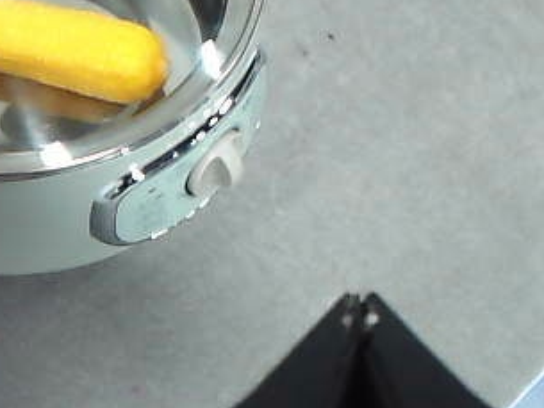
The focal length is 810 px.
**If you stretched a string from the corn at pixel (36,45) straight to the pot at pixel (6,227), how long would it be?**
0.095 metres

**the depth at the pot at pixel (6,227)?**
0.376 metres

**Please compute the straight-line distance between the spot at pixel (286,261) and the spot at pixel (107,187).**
0.147 metres

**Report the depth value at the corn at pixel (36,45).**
0.411 metres

